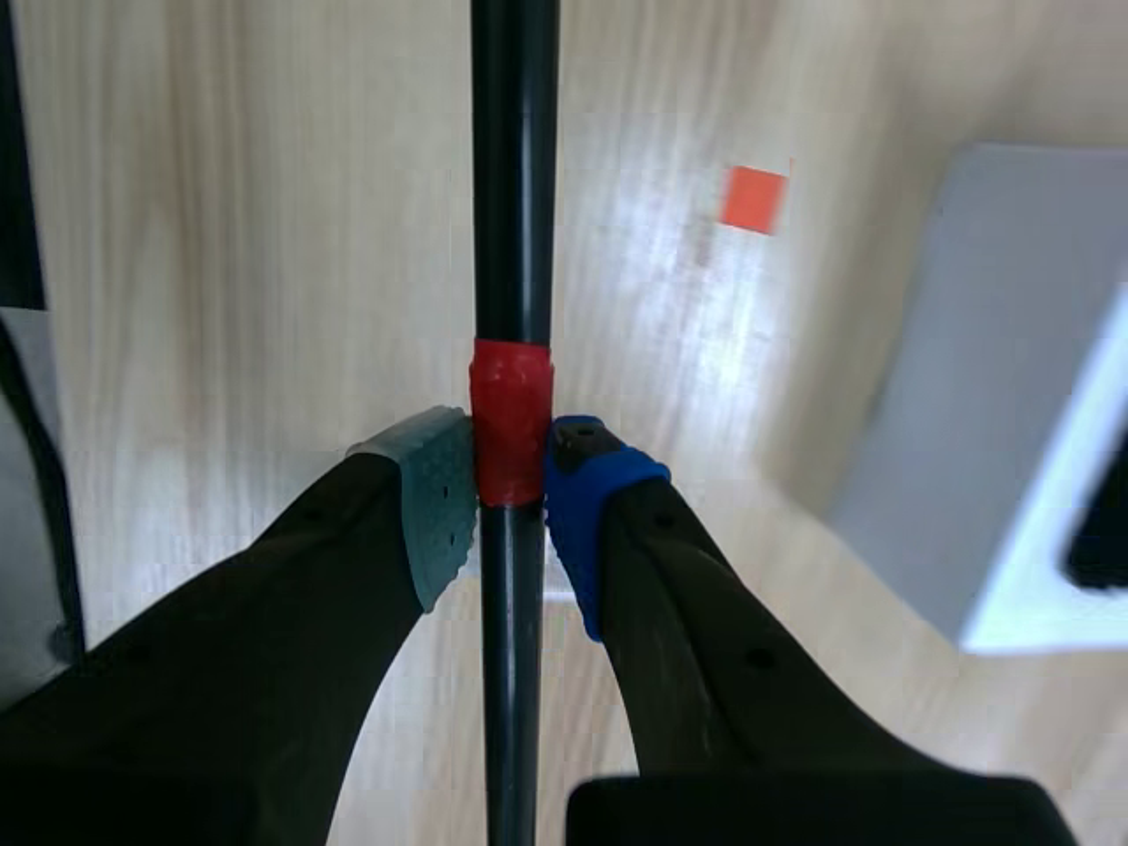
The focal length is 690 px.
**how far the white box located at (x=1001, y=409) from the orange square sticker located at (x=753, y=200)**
4.1 in.

